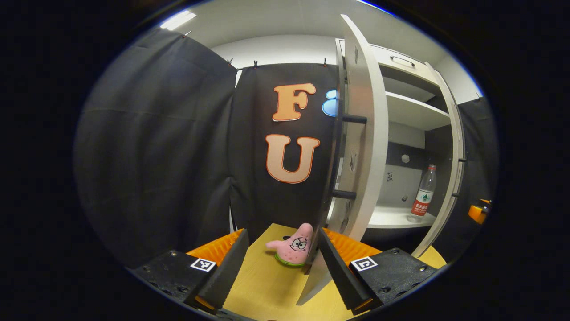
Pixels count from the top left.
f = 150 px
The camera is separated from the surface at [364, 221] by 4.7 in.
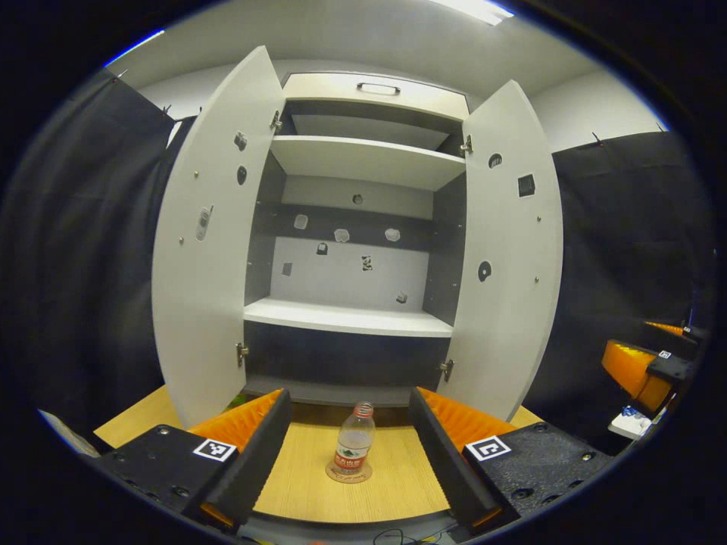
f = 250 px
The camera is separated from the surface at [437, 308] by 25.5 in.
